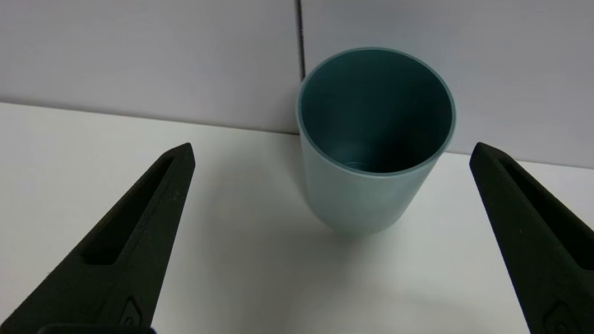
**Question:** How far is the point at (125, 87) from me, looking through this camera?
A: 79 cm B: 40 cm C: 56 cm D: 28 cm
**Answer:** D

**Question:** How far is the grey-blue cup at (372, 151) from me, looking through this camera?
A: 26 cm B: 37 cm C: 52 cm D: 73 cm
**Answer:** A

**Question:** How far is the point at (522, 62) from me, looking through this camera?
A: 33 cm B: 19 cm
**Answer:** B

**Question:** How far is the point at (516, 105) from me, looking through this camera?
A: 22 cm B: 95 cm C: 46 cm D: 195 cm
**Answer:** A

